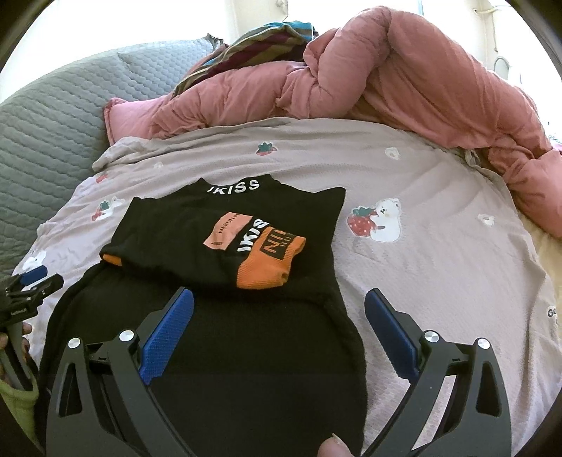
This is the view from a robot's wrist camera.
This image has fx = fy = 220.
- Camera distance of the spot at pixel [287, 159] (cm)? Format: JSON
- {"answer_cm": 41.3}
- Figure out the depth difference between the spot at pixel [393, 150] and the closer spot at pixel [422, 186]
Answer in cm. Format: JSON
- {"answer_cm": 8.8}
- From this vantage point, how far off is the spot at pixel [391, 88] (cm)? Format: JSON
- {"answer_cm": 40.4}
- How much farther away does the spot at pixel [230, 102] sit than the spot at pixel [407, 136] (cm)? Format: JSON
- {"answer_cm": 8.2}
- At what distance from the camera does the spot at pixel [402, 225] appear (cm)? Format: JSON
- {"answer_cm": 26.4}
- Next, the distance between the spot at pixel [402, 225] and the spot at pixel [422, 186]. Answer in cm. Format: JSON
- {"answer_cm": 11.4}
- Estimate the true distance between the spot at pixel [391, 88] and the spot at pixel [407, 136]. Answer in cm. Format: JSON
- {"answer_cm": 13.3}
